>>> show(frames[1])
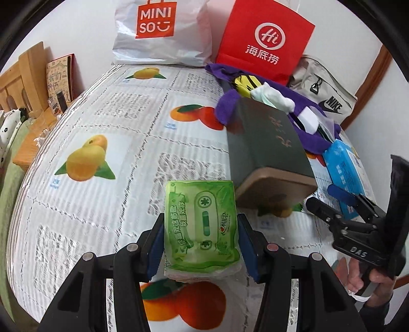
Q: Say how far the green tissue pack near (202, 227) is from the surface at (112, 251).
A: 8.6 cm
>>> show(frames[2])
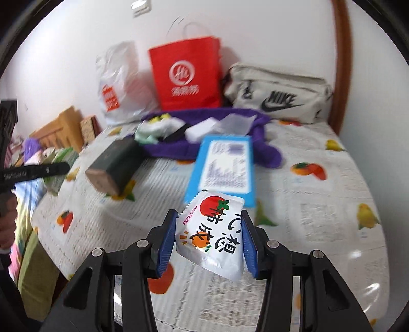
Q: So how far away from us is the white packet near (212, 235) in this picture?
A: 10.2 cm
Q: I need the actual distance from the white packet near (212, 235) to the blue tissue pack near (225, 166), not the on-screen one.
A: 13.7 cm
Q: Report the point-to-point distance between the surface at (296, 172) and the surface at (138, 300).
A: 32.0 cm
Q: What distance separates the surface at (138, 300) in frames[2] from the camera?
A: 3.9 cm
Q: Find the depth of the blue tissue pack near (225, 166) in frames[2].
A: 22.6 cm
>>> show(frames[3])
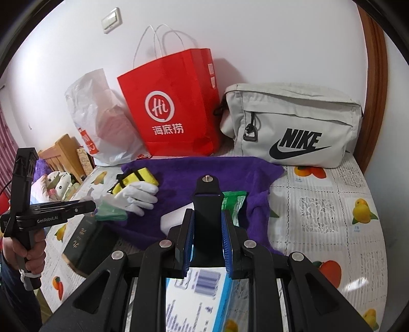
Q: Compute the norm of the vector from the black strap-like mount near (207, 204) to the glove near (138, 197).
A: 22.3 cm
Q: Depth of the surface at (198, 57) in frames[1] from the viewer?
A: 30.0 cm
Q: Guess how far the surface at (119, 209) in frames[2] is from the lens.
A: 25.6 cm
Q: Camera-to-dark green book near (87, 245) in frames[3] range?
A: 19.9 cm
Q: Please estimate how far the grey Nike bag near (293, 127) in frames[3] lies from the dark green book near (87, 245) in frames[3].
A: 45.7 cm
